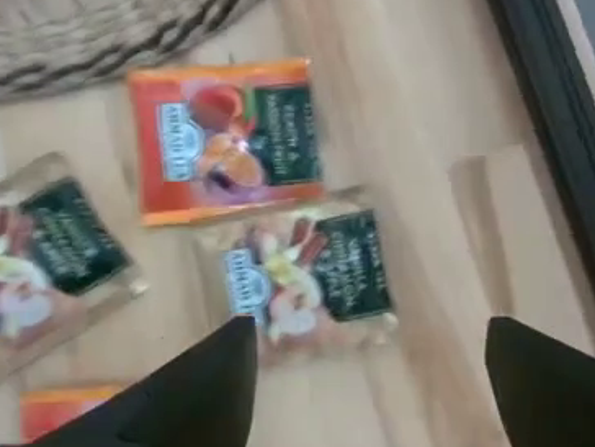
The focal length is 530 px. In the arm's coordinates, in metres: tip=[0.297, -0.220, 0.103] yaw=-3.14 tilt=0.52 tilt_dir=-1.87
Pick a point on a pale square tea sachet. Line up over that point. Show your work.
Pale square tea sachet: at (306, 267)
Where the gripper would land: (302, 324)
Offset right in the picture: about 0.001 m
Offset up in the picture: about 0.023 m
Picture right, in the arm's axes = (cos(yaw), sin(yaw)) = (cos(-3.14), sin(-3.14)) = (-1.000, -0.002)
Picture up, in the arm's axes = (-sin(yaw), cos(yaw)) = (0.002, -1.000)
Move = offset right * picture right + offset up * picture up = 0.001 * (-1.000, -0.002) + 0.023 * (0.002, -1.000) = (-0.001, -0.023) m
Target = tip + move = (0.297, -0.220) + (-0.001, -0.023) = (0.296, -0.243) m
Distance to move = sqrt((-0.001)^2 + (-0.023)^2) = 0.023 m
Already lined up (within 0.02 m)? 0.023 >= 0.02, so no
